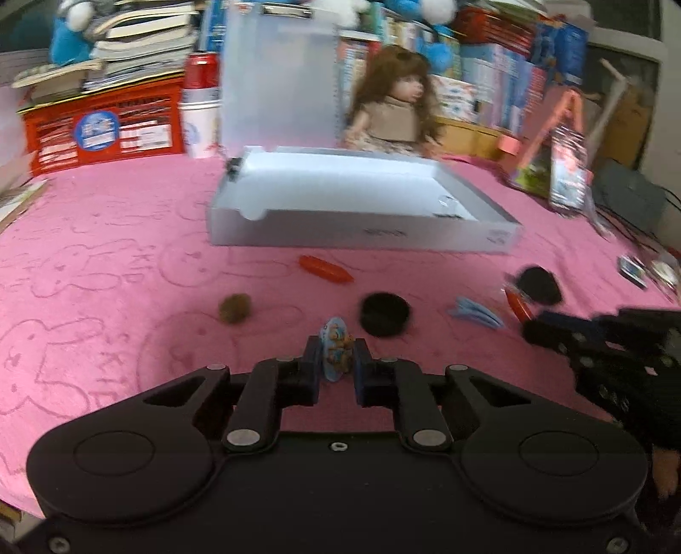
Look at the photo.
true distance the open white box at (362, 200) to the point at (310, 447) = 32.9 cm.
closest to lens, the orange stick at (325, 269) or the point at (309, 165) = The orange stick at (325, 269).
depth at the brown ball at (234, 308) = 18.2 cm.
greater camera distance (the point at (310, 447), the open white box at (362, 200)) = The open white box at (362, 200).
the black round cap at (384, 314) depth = 20.1 cm.
